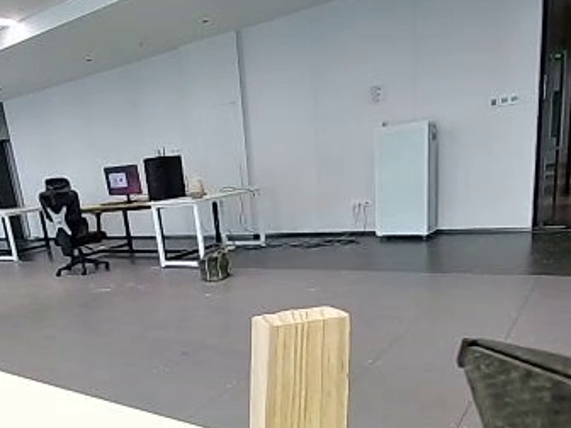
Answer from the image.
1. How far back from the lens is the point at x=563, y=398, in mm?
~72 mm
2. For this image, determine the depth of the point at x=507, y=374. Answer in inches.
~3.3 in
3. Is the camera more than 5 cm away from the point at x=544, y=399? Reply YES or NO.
YES
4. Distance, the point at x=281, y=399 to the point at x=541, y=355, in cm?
~6.1 cm
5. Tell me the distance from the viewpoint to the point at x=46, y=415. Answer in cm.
~60.3 cm
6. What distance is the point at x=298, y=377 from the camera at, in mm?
~124 mm
